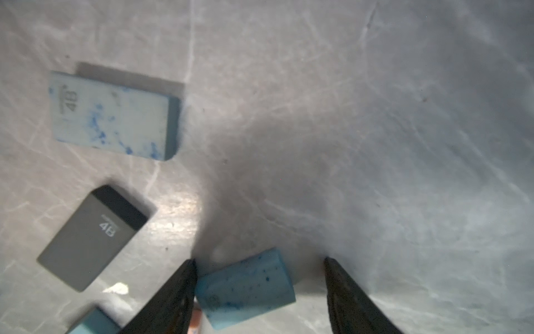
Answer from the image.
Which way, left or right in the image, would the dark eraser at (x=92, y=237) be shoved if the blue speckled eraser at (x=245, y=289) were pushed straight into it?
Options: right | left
left
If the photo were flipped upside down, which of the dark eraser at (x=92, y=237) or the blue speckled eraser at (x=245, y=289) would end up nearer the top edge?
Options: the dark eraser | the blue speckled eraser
the blue speckled eraser
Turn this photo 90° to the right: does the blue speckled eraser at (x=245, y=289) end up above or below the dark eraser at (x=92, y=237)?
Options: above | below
below
